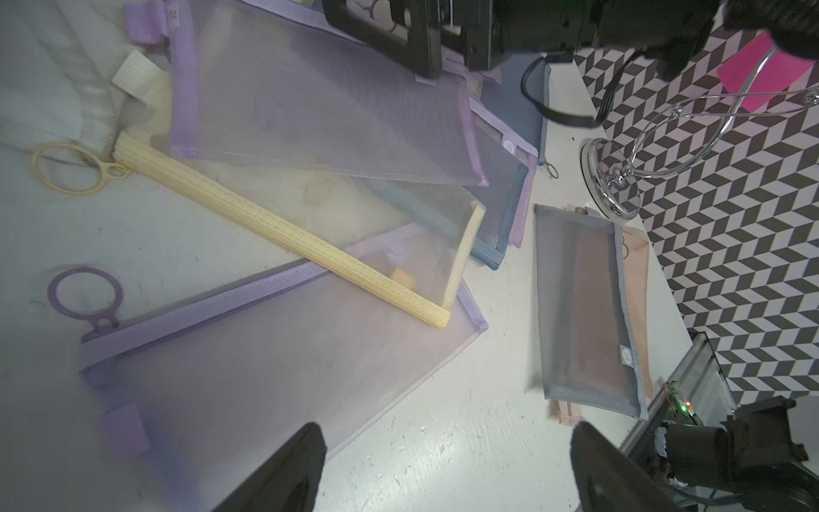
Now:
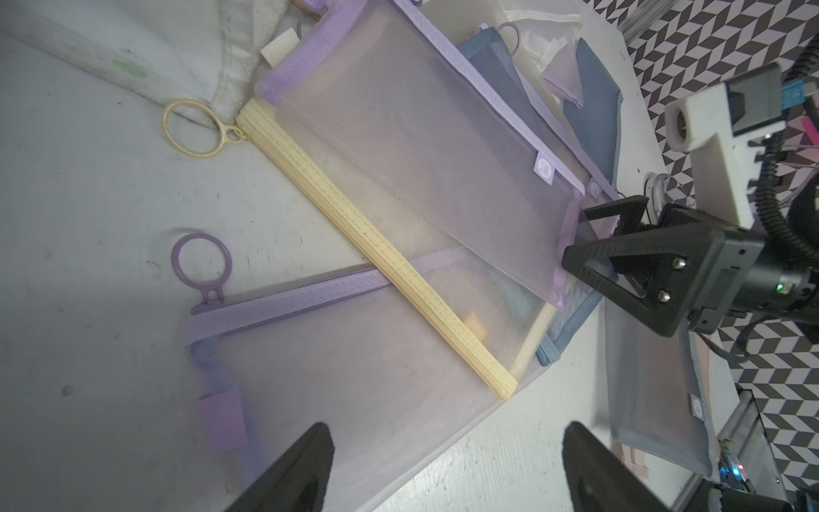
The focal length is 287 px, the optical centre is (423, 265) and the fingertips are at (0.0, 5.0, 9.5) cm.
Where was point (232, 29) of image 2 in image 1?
[74, 70]
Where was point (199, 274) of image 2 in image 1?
[88, 306]
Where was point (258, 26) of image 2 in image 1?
[101, 63]
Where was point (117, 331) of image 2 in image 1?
[2, 370]
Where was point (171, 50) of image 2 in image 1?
[29, 98]
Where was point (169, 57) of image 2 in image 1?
[28, 105]
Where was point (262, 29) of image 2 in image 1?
[106, 62]
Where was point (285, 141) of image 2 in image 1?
[169, 163]
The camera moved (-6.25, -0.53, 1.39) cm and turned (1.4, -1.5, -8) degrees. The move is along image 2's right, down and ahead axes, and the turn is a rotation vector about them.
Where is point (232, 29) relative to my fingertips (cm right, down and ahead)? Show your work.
Match in image 1: (74, 70)
Lens distortion: small
Without the rotation = (74, 70) rotated by (-1.4, 1.5, 8) degrees = (126, 42)
Shift in x = 126 - 232 = -106 px
Pixels from centre = 126 - 423 = -297 px
Depth = (focal length * move right - pixels from centre * move ahead) / shift = (287 * (-6.25) - (-297) * 1.39) / (-106) = (-1793.75 - (-412.83)) / (-106) = -1380.92 / (-106) = 13.0 cm
Right of the camera ~ -8.7 cm
Down from the camera ~ -10.1 cm
From the fingertips = (right, down, depth) - fingertips = (-8.7, -10.1, 13.0) - (0.0, 5.0, 9.5) = (-8.7, -15.1, 3.5) cm
Between the fingers? no
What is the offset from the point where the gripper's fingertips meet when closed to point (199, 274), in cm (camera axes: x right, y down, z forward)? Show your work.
Match in image 1: (88, 306)
Lens distortion: small
Without the rotation = (88, 306) rotated by (-1.4, 1.5, 8) degrees = (102, 267)
Shift in x = 102 - 199 = -97 px
Pixels from centre = 102 - 423 = -321 px
Depth = (focal length * move right - pixels from centre * move ahead) / shift = (287 * (-6.25) - (-321) * 1.39) / (-97) = (-1793.75 - (-446.19)) / (-97) = -1347.56 / (-97) = 13.9 cm
Right of the camera = (x - centre x) * depth / focal length = (199 - 423) * 13.9 / 287 = -10.8 cm
Down from the camera = (y - centre y) * depth / focal length = (274 - 265) * 13.9 / 287 = 0.4 cm
From the fingertips = (right, down, depth) - fingertips = (-10.8, 0.4, 13.9) - (0.0, 5.0, 9.5) = (-10.8, -4.6, 4.4) cm
Between the fingers? no
